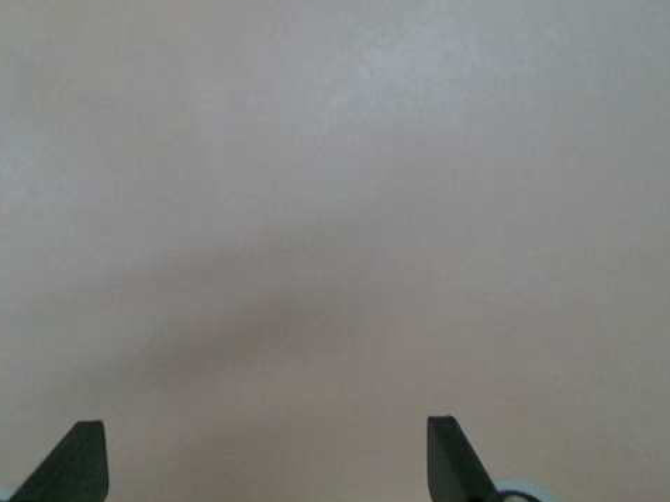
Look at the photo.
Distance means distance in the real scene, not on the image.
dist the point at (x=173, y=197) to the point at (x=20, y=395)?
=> about 0.337 m
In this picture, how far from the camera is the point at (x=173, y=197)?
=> about 0.645 m
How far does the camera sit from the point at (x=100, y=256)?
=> about 0.658 m
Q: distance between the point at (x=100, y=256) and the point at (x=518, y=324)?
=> about 0.520 m
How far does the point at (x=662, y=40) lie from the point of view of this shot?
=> about 0.616 m
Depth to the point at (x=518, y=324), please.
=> about 0.680 m
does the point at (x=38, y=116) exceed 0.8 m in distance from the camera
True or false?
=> false
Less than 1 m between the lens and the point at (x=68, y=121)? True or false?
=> true
